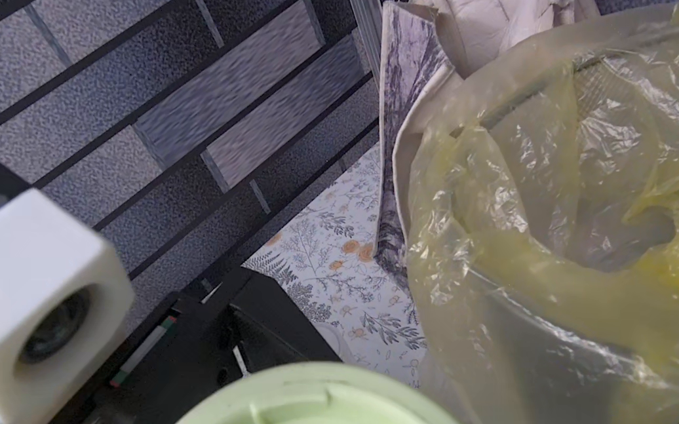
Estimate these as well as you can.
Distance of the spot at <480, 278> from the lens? Approx. 191mm.
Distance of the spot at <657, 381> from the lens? Approx. 147mm.
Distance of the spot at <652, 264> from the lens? Approx. 283mm.
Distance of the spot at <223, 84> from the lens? Approx. 737mm.
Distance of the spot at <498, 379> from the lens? Approx. 181mm.
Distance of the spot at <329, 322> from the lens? Approx. 591mm.
